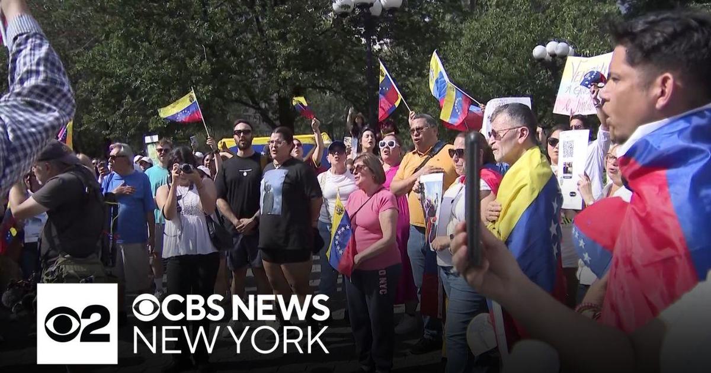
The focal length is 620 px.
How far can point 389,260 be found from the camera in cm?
461

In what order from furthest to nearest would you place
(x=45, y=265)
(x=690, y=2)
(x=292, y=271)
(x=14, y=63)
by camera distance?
(x=690, y=2) > (x=292, y=271) > (x=45, y=265) > (x=14, y=63)

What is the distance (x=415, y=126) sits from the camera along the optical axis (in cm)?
536

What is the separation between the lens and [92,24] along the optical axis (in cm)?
2323

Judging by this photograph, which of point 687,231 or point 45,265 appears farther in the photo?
point 45,265

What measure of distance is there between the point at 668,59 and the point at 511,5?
24197 millimetres

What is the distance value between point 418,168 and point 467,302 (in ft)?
6.18

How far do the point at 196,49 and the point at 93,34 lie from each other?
22.3 ft

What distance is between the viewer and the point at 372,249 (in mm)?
4477

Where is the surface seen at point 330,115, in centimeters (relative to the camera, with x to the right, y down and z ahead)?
(-155, -446, 3931)

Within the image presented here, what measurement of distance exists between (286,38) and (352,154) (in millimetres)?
13171

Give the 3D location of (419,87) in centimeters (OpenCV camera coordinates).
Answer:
(245, -381, 2395)

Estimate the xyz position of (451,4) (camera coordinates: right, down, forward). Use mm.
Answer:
(3857, -7298, 24984)

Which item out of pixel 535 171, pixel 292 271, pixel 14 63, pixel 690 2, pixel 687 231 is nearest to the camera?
pixel 687 231

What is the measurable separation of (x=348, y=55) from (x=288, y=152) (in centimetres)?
1724

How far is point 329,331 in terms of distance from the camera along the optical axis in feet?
20.0

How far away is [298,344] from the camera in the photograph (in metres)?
5.64

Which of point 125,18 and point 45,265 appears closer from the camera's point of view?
point 45,265

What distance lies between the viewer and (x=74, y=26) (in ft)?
82.0

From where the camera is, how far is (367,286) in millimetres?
4625

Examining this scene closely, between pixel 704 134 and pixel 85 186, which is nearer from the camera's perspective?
pixel 704 134

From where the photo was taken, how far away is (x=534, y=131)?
332 centimetres

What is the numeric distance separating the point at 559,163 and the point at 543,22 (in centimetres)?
1879
